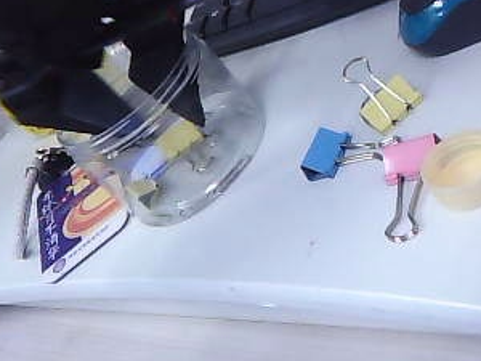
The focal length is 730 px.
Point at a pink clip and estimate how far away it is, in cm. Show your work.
Pixel: (404, 158)
Endpoints: (406, 140), (416, 179)
Size in pixels = √((416 - 406)² + (179 - 140)²) = 40 px
Real size ≈ 1.8 cm
Distance from the camera = focal length × real size / size in pixels = 730 × 1.8 / 40 = 32.9 cm
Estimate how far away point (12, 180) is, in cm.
62.5
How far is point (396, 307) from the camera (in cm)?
27.5
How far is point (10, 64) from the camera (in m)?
0.36
